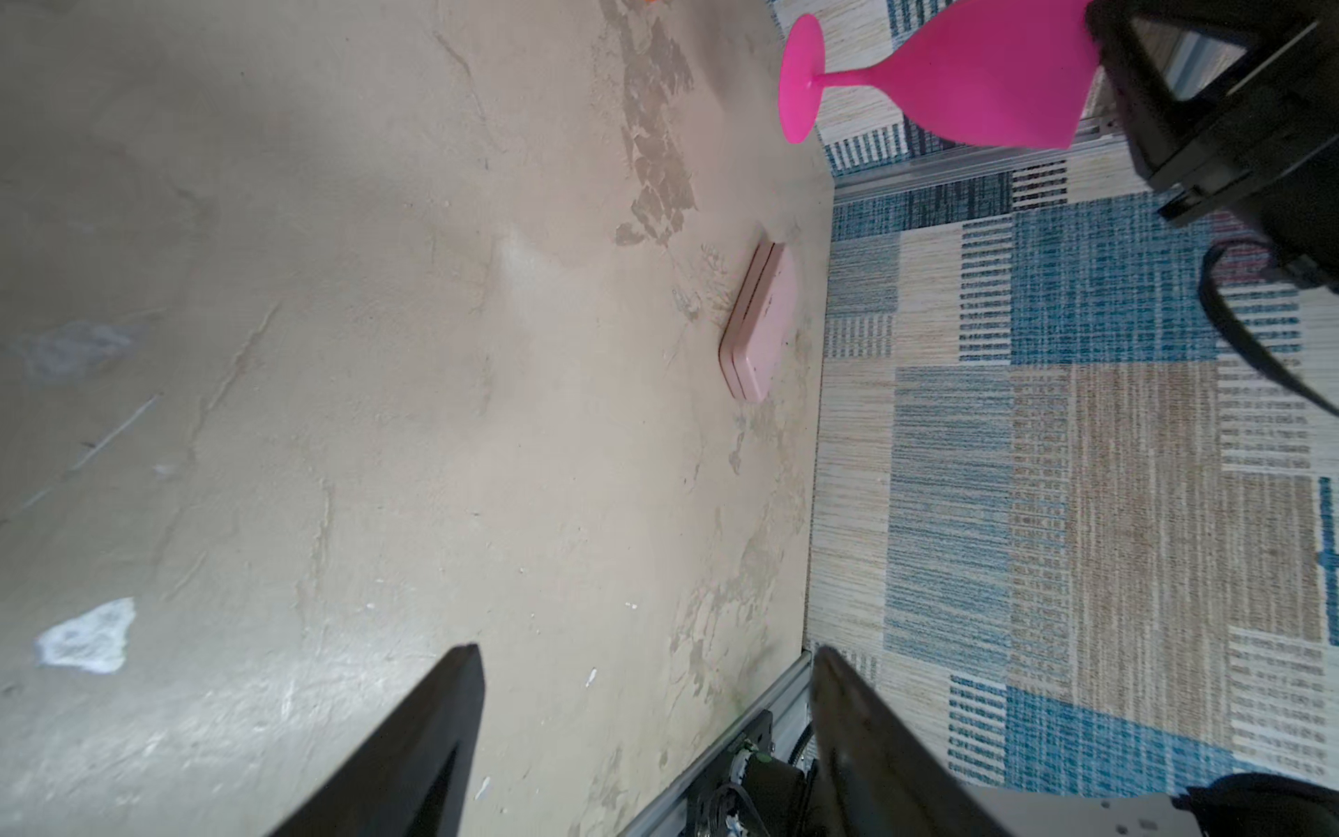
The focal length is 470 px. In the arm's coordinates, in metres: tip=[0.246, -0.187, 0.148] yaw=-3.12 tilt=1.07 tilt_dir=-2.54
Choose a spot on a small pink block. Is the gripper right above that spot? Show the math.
Small pink block: pixel (755, 338)
Where the gripper would land: (336, 566)
Error right in the image ≈ 0.322 m
Error up in the image ≈ 0.118 m
Image right, in the arm's axes = (cos(yaw), sin(yaw)) = (cos(-3.12), sin(-3.12)) = (-1.000, -0.022)
Image up, in the arm's axes = (-sin(yaw), cos(yaw)) = (0.022, -1.000)
Move = error right · image right + error up · image up = 0.322 · (-1.000, -0.022) + 0.118 · (0.022, -1.000) = (-0.319, -0.125) m
Goal = tip + move = (0.246, -0.187) + (-0.319, -0.125) = (-0.073, -0.312) m
Length of the move = √((-0.319)² + (-0.125)²) = 0.343 m
Lined up (within 0.02 m)? 0.343 ≥ 0.02, so no
